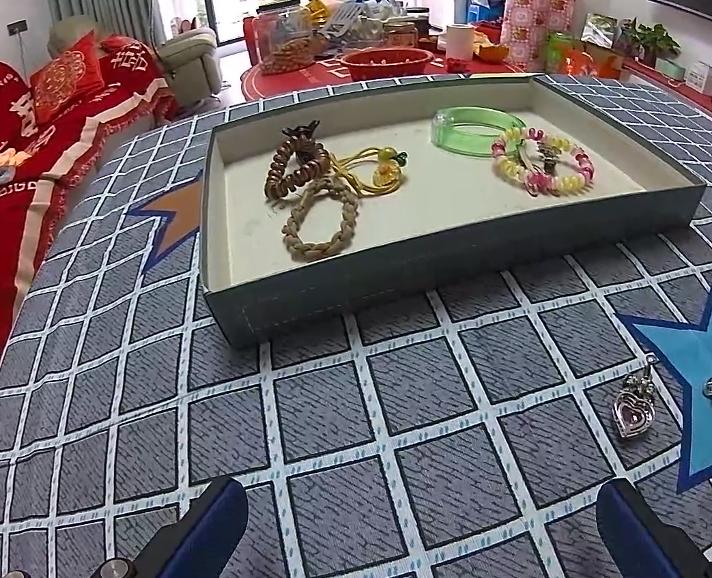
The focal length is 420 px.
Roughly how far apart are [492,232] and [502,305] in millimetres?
33

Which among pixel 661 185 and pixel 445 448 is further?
pixel 661 185

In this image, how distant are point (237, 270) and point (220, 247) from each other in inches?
0.63

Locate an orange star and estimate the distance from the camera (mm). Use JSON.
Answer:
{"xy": [174, 221], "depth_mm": 277}

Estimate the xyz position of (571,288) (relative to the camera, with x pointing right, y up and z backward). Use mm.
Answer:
(103, 3, -185)

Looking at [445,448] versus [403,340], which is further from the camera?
[403,340]

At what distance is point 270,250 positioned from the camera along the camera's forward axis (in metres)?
0.227

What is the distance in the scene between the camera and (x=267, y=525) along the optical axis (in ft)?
0.406

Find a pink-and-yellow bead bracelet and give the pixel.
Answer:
[543,170]

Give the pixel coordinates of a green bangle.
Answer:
[472, 129]

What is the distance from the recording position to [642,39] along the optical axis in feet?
5.448

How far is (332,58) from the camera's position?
3.622ft

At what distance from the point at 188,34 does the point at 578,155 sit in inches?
111.29

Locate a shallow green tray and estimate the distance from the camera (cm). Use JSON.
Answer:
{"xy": [348, 286], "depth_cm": 17.5}

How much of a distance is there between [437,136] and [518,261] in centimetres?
14.0

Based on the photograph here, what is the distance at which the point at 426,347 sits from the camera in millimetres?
169

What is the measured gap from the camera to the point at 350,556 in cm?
11.3

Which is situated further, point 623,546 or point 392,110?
point 392,110

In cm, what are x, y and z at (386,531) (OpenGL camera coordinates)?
(0.8, -7.6, -11.8)

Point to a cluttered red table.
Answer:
(297,84)

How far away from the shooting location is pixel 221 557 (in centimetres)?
8.7

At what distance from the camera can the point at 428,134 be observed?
31.8cm

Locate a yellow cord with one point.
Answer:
[372, 170]
